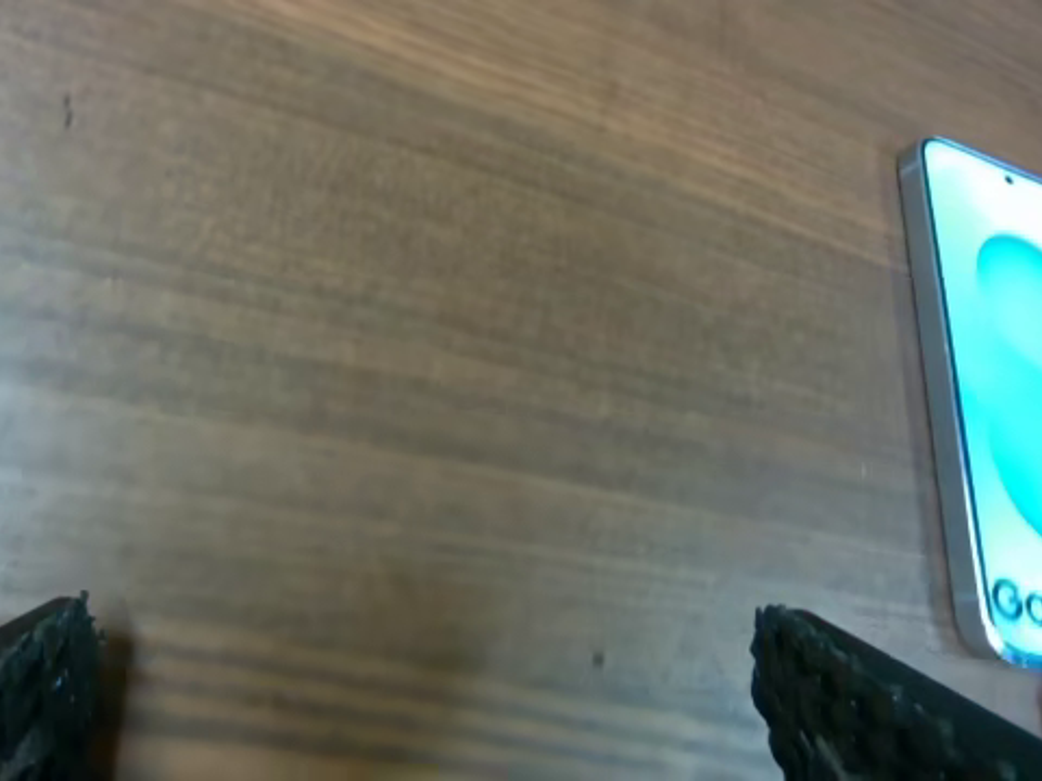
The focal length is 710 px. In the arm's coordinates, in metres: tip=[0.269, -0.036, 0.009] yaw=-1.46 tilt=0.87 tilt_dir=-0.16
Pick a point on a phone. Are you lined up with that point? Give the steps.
Phone: pixel (1025, 413)
Spot straight below the gripper: (389, 645)
Offset right in the image ≈ 0.166 m
Offset up in the image ≈ 0.059 m
Image right, in the arm's axes = (cos(yaw), sin(yaw)) = (cos(-1.46), sin(-1.46)) = (0.111, -0.994)
Image up, in the arm's axes = (-sin(yaw), cos(yaw)) = (0.994, 0.111)
Move = offset right · image right + offset up · image up = 0.166 · (0.111, -0.994) + 0.059 · (0.994, 0.111) = (0.077, -0.158) m
Target = tip + move = (0.269, -0.036) + (0.077, -0.158) = (0.346, -0.194) m
Distance to move = √(0.077² + (-0.158)²) = 0.176 m
Lined up (within 0.02 m)? 0.176 ≥ 0.02, so no
